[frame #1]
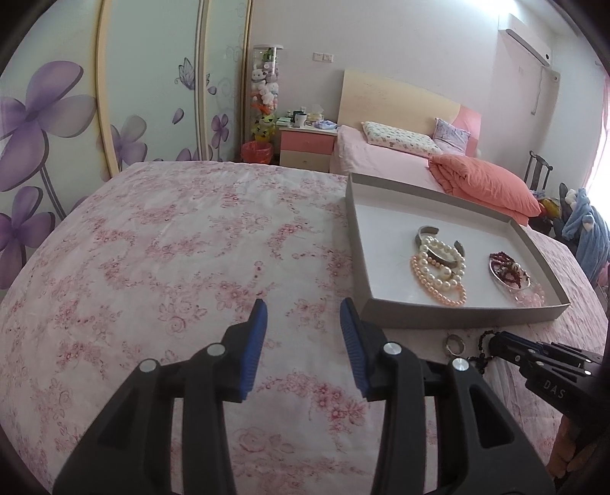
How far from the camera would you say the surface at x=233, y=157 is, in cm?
195.4 cm
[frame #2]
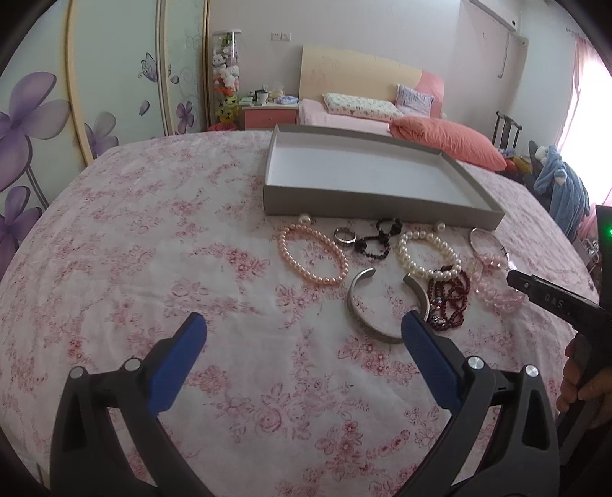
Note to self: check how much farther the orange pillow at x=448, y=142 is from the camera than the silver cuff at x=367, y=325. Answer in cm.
88.2 cm
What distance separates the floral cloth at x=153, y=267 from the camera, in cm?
17.6 cm
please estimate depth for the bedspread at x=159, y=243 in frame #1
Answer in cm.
21.1 cm
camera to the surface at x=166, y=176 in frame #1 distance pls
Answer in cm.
32.7 cm
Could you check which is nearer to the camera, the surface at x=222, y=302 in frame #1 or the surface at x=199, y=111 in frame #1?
the surface at x=222, y=302 in frame #1
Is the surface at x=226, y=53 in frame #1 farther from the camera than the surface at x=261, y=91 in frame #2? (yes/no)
no
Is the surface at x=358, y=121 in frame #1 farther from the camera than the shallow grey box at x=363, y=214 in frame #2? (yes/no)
yes
